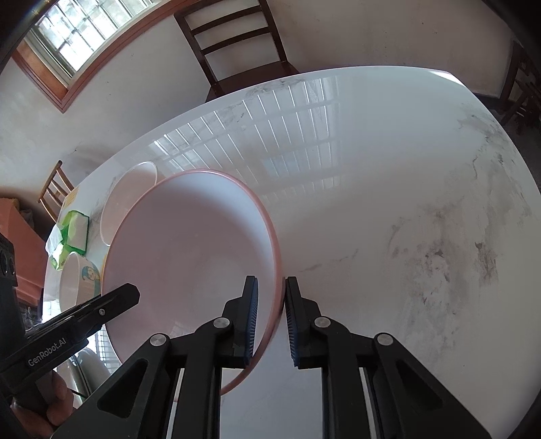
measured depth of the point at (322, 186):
8in
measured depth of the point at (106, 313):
4in
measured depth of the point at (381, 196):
7in
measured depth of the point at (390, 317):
6in
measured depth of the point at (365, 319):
6in
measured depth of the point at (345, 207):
7in
